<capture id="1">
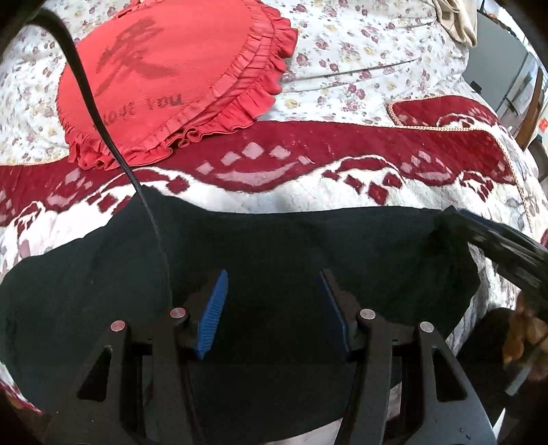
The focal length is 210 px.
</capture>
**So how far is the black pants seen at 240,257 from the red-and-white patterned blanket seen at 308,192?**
They're about 9.8 cm apart.

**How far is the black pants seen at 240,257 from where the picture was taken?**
About 14.0 cm from the camera.

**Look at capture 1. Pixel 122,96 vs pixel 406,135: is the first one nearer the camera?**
yep

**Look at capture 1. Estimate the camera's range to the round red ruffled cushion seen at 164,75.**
Approximately 18.7 cm.

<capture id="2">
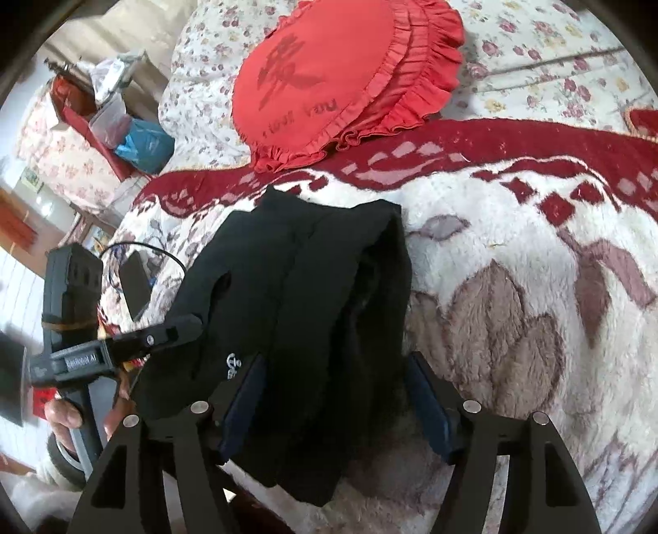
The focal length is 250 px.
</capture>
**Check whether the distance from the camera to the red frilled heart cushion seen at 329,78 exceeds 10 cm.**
yep

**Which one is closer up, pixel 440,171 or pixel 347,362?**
Pixel 347,362 is the nearer one.

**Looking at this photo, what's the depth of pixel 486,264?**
That's 11.7 cm.

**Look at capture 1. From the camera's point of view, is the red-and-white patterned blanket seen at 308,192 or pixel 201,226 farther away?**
The farther one is the red-and-white patterned blanket seen at 308,192.

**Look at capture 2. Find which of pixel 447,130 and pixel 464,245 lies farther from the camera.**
Pixel 447,130 is more distant.

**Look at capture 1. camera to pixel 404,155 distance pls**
About 25.0 cm from the camera.

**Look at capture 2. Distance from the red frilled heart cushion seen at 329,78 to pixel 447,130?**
About 16.5 cm.

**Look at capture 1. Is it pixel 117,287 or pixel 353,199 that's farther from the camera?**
It would be pixel 353,199.

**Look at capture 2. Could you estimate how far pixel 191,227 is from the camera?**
37.3 cm.

